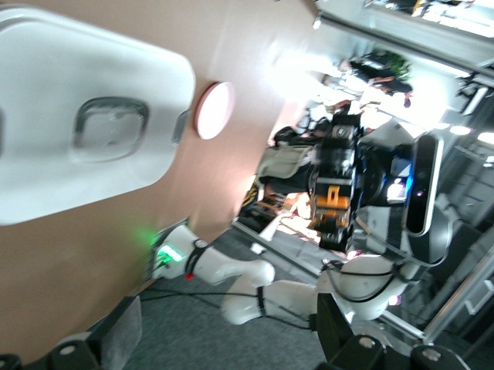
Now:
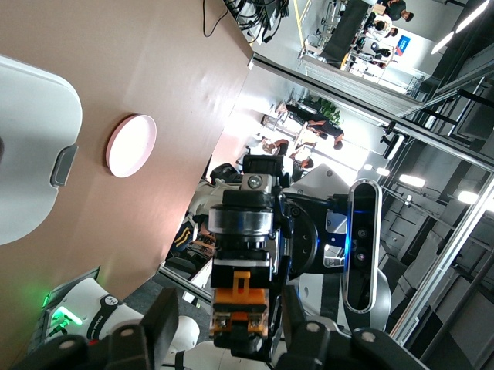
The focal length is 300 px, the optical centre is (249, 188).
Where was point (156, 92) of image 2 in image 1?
[234, 60]
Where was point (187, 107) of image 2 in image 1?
[259, 72]
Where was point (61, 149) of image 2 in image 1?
[180, 114]
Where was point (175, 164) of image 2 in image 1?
[247, 127]
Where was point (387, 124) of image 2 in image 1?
[466, 75]
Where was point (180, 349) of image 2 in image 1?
[259, 285]
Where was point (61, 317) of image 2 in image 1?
[163, 254]
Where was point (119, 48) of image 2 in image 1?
[207, 23]
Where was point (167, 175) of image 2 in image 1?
[240, 137]
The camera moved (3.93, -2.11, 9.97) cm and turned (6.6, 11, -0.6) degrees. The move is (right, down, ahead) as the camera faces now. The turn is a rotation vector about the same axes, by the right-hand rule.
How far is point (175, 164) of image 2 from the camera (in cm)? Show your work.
In image 1: (247, 127)
Lens distortion: small
With the camera's turn undone = (247, 127) rotated by (-6.6, -11, 0.6) degrees = (190, 161)
Disparity in x = 190 - 175 = 15 px
Pixels from centre = 190 - 249 = -59 px
Depth = (focal length * move right - pixels from centre * move ahead) / disparity = (300 * 3.93 - (-59) * 9.97) / 15 = (1179 - (-588.23)) / 15 = 1767.23 / 15 = 117.8 cm
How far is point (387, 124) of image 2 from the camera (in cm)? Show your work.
In image 1: (466, 75)
Lens distortion: small
With the camera's turn undone = (466, 75) rotated by (-6.6, -11, 0.6) degrees = (384, 124)
Disparity in x = 384 - 387 = -3 px, too small to triangulate
Estimated depth ~ 126.4 cm
